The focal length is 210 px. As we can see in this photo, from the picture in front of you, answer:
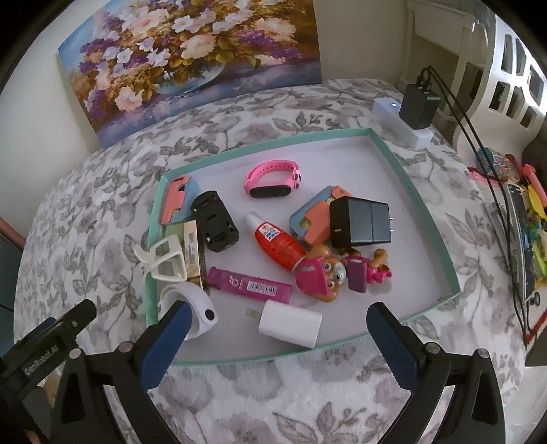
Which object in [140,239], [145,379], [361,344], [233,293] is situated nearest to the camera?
[145,379]

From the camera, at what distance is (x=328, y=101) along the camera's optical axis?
0.327m

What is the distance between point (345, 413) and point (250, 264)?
17.5 centimetres

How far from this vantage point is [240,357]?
0.558 feet

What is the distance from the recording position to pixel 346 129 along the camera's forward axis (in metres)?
0.240

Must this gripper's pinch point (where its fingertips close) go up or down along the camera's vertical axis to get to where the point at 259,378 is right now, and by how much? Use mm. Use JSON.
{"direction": "down", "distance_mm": 88}

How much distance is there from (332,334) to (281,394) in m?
0.073

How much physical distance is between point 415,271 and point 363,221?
0.280 feet

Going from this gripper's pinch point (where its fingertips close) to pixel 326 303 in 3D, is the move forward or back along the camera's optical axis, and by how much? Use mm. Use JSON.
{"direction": "forward", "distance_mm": 52}

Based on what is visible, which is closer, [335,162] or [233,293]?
[233,293]

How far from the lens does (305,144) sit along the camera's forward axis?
0.253 m

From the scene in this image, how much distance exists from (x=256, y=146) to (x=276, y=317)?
0.668 feet

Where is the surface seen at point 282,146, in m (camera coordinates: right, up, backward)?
(0.006, 0.121, -0.251)

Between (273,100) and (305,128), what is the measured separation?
123 mm

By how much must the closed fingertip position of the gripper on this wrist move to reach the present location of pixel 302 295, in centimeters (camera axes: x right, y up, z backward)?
(2.2, -1.3, -5.7)

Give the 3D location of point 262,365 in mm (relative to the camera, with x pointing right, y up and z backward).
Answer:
(-13, -112, -166)

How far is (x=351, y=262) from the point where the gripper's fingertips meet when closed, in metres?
0.067

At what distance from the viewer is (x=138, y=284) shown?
0.216 meters

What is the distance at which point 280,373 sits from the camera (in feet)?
0.528

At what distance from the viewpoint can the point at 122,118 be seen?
352 mm

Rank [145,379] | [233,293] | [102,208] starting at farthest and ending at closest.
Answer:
1. [102,208]
2. [233,293]
3. [145,379]

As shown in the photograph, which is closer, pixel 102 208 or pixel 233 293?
pixel 233 293

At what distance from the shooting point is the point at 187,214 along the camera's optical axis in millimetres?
225

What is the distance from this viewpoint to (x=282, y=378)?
0.158m

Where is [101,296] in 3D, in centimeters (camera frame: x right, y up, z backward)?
(-25.2, -7.9, -21.4)

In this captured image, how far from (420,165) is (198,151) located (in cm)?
34.5

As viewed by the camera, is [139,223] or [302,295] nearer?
[302,295]
